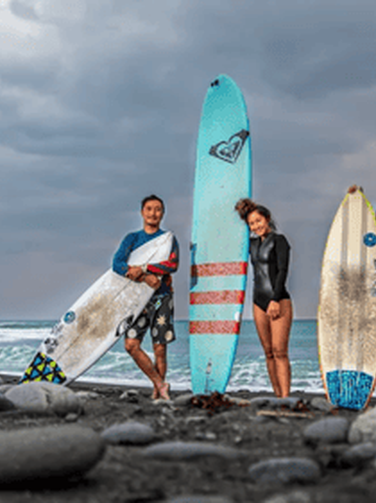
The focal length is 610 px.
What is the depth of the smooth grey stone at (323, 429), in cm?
299.0
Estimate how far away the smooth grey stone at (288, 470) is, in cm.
242.9
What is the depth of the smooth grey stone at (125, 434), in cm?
310.2
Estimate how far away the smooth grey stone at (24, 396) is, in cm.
427.3
